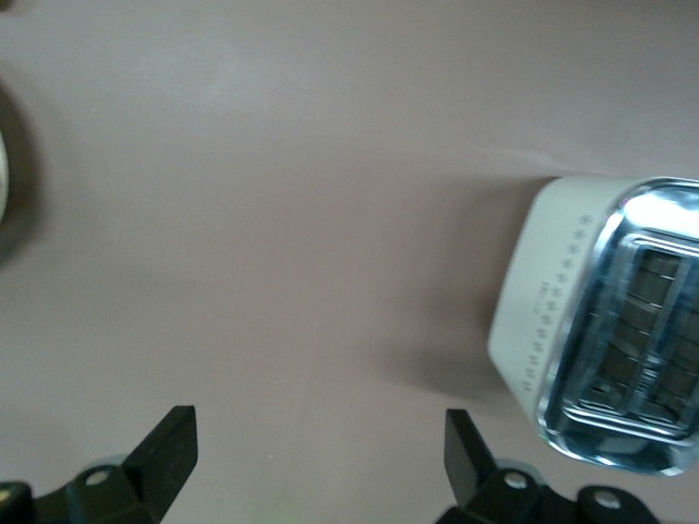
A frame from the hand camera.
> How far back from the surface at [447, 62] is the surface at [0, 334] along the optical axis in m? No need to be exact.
The range offset of the surface at [0, 334] beyond the surface at [447, 62] is 0.09 m.
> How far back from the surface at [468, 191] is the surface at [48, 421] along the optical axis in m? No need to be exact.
The range offset of the surface at [48, 421] beyond the surface at [468, 191] is 0.09 m.
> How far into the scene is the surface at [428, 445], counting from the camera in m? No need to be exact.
Measured from the camera, the surface at [428, 445] is 0.57 m away.
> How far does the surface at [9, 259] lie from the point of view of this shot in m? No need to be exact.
The distance from the camera to the surface at [9, 259] is 0.54 m.
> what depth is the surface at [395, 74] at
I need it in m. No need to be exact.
The z-distance from the camera to the surface at [395, 74] is 0.47 m.
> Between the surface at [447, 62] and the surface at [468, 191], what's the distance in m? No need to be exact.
distance from the surface at [447, 62] to the surface at [468, 191] is roughly 0.14 m
